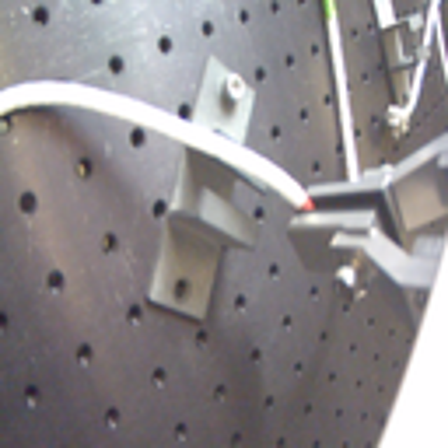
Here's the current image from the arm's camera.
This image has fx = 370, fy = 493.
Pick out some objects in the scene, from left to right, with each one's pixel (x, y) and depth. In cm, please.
1. gray metal bracket: [201, 218]; 13.4 cm
2. white rod: [351, 159]; 22.4 cm
3. gray metal bracket: [400, 64]; 25.3 cm

